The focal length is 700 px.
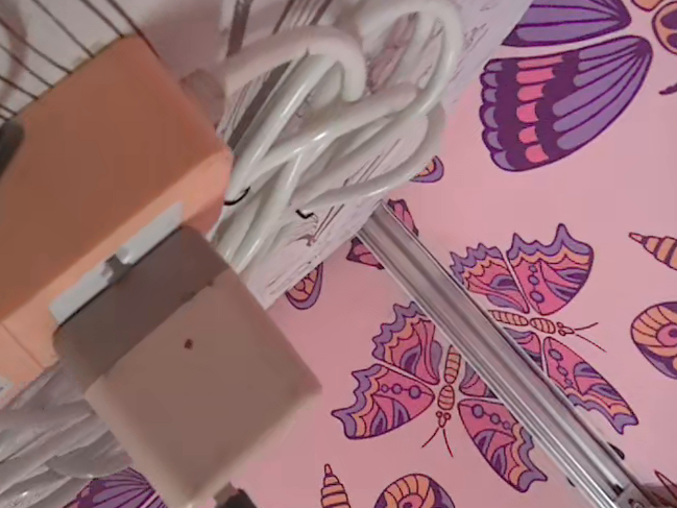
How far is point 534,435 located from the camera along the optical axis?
0.812 metres

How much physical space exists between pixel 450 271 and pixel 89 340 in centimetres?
69.2

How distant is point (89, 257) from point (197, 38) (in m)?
0.064

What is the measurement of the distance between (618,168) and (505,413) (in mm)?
327

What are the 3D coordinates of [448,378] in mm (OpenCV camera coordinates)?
(106, 126, 815)

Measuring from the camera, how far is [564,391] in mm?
795

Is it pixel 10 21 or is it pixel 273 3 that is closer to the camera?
pixel 10 21

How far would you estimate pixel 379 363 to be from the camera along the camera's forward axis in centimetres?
80.2

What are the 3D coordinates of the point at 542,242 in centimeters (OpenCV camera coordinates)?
(16.4, -0.8, 67.7)

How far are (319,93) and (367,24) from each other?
0.086 feet

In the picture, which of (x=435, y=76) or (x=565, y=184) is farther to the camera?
(x=565, y=184)

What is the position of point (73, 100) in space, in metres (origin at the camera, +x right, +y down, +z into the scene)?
(-0.051, -0.028, 0.128)

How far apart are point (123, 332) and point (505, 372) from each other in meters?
0.703

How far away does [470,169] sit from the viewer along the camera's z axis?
2.248 ft

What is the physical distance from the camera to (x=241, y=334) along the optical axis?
14.8 cm

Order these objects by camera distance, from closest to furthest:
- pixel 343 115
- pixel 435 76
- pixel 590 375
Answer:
pixel 343 115 → pixel 435 76 → pixel 590 375

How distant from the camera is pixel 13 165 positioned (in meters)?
0.122

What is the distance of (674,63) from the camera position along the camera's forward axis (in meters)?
0.494

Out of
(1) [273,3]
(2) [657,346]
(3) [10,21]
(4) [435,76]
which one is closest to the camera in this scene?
(3) [10,21]

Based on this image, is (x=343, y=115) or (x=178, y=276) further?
(x=343, y=115)

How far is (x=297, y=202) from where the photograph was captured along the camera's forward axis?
0.930 ft

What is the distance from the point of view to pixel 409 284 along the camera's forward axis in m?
0.826

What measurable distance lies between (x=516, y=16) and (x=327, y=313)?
1.331ft
